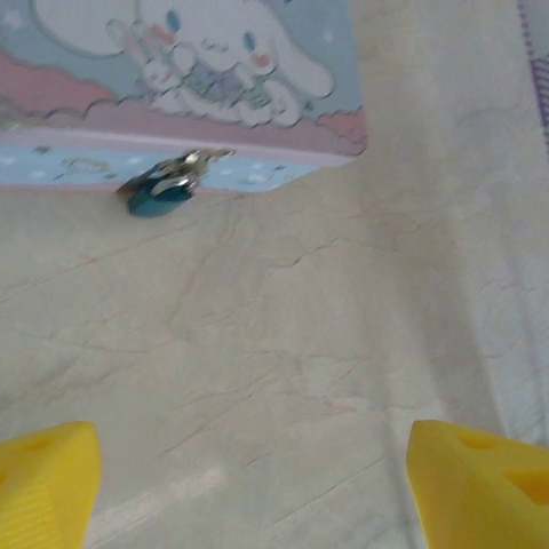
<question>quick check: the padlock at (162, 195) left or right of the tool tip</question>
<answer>left</answer>
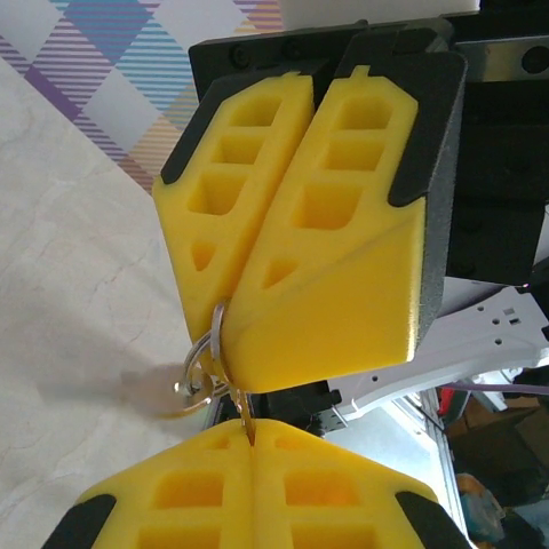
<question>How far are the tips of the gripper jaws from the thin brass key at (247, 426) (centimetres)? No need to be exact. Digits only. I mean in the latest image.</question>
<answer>1</answer>
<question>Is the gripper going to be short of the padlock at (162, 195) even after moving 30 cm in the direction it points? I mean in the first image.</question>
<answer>no</answer>
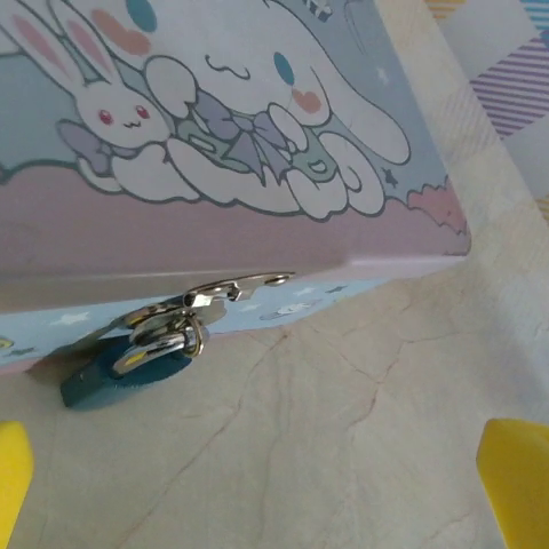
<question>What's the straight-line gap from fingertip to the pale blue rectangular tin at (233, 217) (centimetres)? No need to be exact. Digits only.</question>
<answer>5</answer>
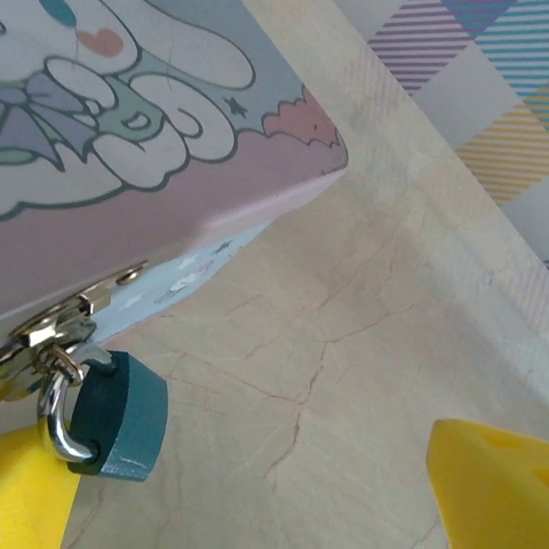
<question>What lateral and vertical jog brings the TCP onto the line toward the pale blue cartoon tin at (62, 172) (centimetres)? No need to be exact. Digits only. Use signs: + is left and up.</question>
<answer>3, 6</answer>
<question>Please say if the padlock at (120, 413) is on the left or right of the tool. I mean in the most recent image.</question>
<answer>left</answer>
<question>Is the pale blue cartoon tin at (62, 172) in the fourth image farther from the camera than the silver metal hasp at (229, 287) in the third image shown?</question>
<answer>no</answer>
